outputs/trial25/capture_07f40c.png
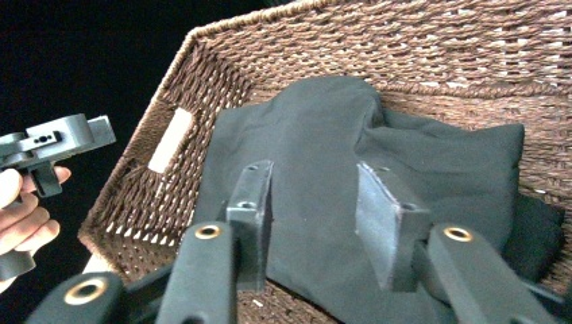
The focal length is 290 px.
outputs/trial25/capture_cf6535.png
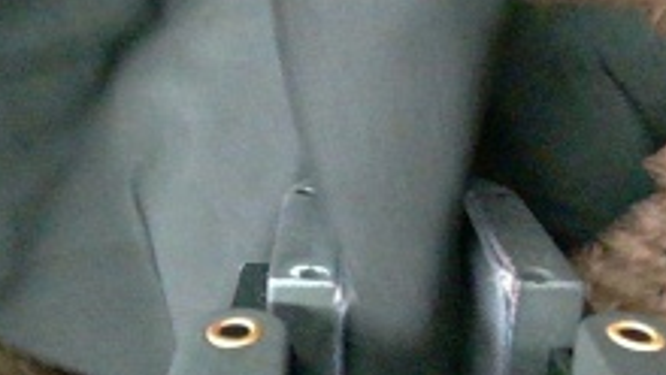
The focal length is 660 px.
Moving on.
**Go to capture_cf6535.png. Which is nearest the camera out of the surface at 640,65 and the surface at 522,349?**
surface at 522,349

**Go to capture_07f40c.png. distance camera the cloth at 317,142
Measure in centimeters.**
24.1

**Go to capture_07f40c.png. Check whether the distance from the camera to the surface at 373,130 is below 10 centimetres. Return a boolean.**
false

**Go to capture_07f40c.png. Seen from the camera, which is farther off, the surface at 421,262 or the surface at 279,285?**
surface at 279,285

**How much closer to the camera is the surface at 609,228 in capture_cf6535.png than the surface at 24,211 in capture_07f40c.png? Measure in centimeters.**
4.3

